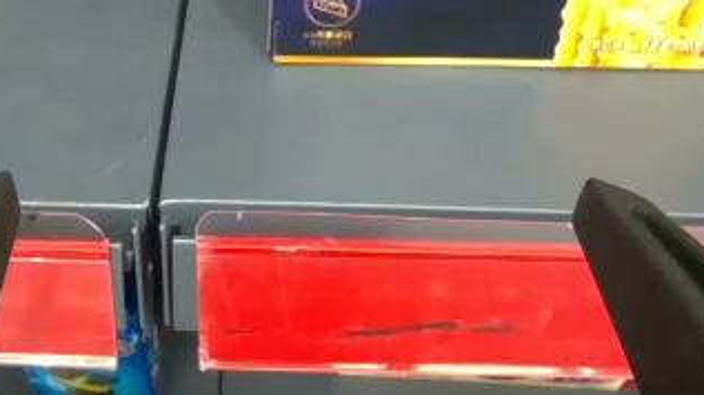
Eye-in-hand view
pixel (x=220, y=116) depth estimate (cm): 22.7
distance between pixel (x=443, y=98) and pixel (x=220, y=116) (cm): 7.2
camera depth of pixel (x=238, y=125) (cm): 22.5
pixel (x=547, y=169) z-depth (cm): 22.6
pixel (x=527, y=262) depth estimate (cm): 20.8
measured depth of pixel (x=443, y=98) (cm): 24.2
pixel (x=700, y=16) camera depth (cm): 24.7
